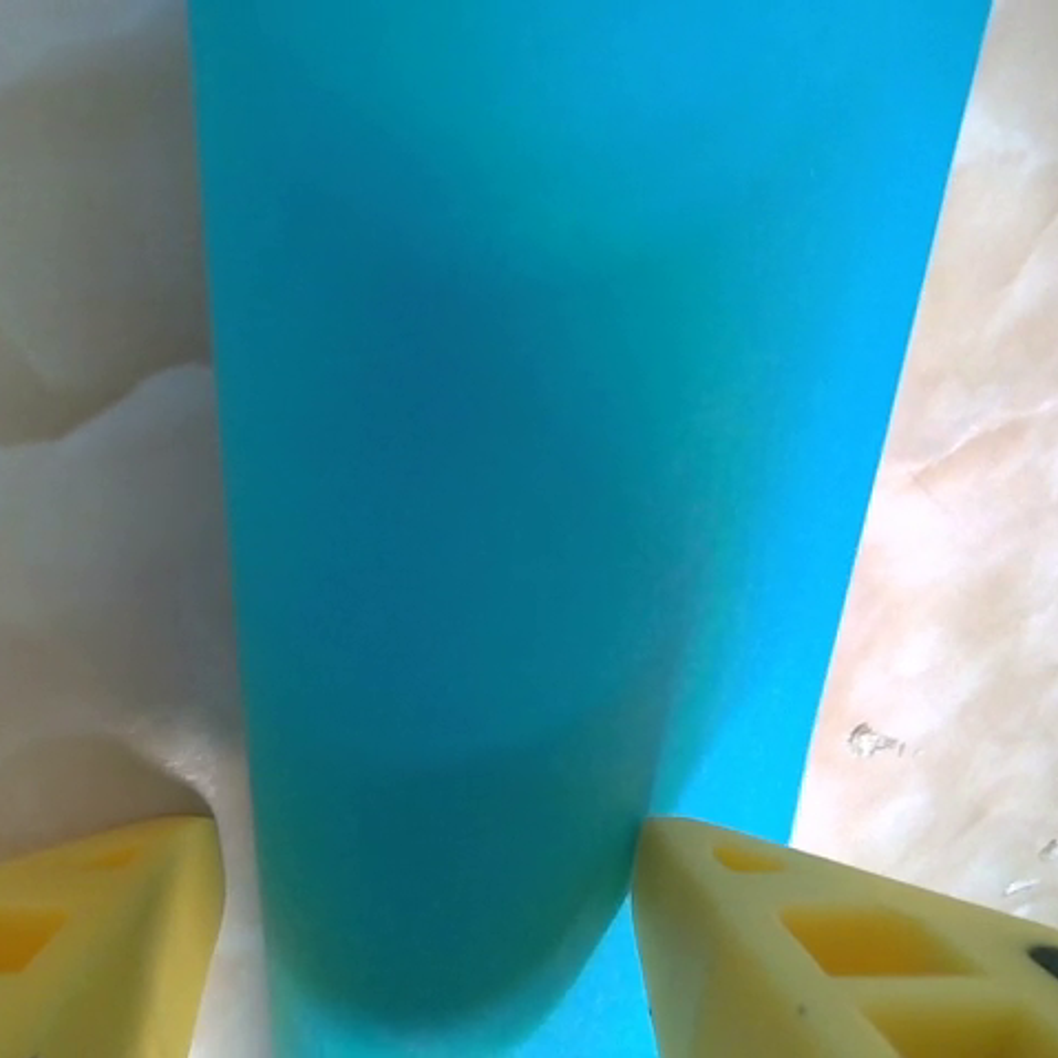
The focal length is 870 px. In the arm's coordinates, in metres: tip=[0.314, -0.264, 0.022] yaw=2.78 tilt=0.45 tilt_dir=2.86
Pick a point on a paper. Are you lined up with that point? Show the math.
Paper: pixel (564, 398)
Where the gripper would land: (405, 826)
Offset right in the picture ≈ 0.016 m
Offset up in the picture ≈ 0.048 m
Picture right, in the arm's axes = (cos(yaw), sin(yaw)) = (cos(2.78), sin(2.78)) = (-0.935, 0.354)
Picture up, in the arm's axes = (-sin(yaw), cos(yaw)) = (-0.354, -0.935)
Move = offset right × picture right + offset up × picture up = 0.016 × (-0.935, 0.354) + 0.048 × (-0.354, -0.935) = (-0.032, -0.039) m
New position = tip + move = (0.314, -0.264) + (-0.032, -0.039) = (0.282, -0.303) m
Distance to move = √((-0.032)² + (-0.039)²) = 0.050 m
Lined up (within 0.02 m)? 0.050 ≥ 0.02, so no
